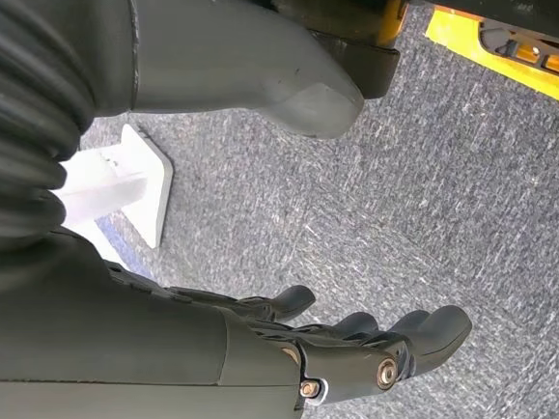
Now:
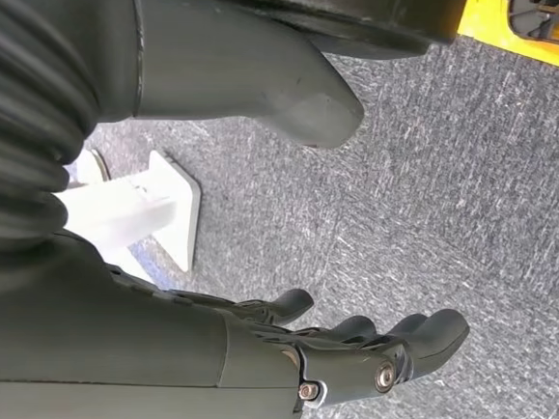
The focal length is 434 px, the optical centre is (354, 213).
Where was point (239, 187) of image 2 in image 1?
[212, 169]
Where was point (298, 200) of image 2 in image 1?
[270, 186]
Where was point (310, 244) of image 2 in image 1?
[278, 231]
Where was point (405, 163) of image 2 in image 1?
[375, 160]
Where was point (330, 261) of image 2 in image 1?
[297, 248]
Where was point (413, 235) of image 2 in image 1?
[377, 229]
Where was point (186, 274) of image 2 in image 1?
[154, 251]
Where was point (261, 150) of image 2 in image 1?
[236, 134]
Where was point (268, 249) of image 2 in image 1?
[237, 232]
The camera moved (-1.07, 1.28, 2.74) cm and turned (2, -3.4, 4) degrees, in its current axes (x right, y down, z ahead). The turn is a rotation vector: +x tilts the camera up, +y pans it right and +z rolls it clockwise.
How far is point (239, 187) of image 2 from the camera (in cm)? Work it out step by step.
In image 1: (212, 169)
Lens distortion: small
With the camera's turn undone = (212, 169) rotated by (-2, 3.4, -4) degrees = (238, 194)
Parallax in y = 194 − 187 = 7 px, too small to triangulate
Depth ≈ 93.3 cm
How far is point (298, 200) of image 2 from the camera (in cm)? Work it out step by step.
In image 1: (270, 186)
Lens distortion: small
With the camera's turn undone = (270, 186) rotated by (-2, 3.4, -4) degrees = (295, 206)
Parallax in y = 206 − 200 = 6 px, too small to triangulate
Depth ≈ 81.7 cm
